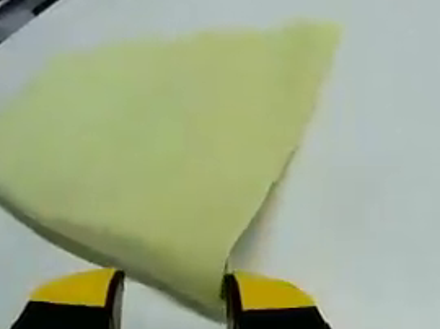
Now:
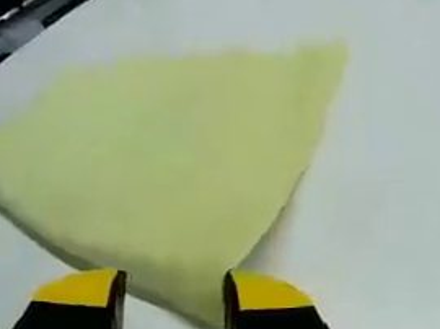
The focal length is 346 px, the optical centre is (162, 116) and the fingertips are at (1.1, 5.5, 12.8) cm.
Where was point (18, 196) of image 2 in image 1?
[9, 181]
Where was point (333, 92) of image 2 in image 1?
[323, 73]
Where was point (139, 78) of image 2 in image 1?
[129, 61]
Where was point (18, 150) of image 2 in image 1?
[8, 135]
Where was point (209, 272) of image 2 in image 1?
[201, 254]
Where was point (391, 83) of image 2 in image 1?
[382, 65]
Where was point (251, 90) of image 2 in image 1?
[241, 71]
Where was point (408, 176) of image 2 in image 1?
[398, 157]
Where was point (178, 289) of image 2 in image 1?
[171, 267]
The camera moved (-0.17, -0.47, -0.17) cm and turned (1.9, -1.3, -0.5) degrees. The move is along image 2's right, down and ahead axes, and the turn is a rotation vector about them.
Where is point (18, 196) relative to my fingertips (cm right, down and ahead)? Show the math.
In image 1: (9, 181)
Lens distortion: too large to triangulate
Depth ~ 26.1 cm
Right of the camera ~ -11.8 cm
Down from the camera ~ 6.6 cm
From the fingertips = (right, down, depth) - fingertips = (-11.8, 6.6, 26.1) - (1.1, 5.5, 12.8) = (-12.9, 1.1, 13.3) cm
Would the fingertips close on that exact spot? no
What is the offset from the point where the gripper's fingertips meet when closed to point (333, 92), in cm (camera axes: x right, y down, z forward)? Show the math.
In image 1: (323, 73)
Lens distortion: too large to triangulate
Depth ~ 21.7 cm
Right of the camera ~ 11.7 cm
Down from the camera ~ -1.7 cm
From the fingertips = (right, down, depth) - fingertips = (11.7, -1.7, 21.7) - (1.1, 5.5, 12.8) = (10.6, -7.2, 8.9) cm
Would the fingertips close on that exact spot? no
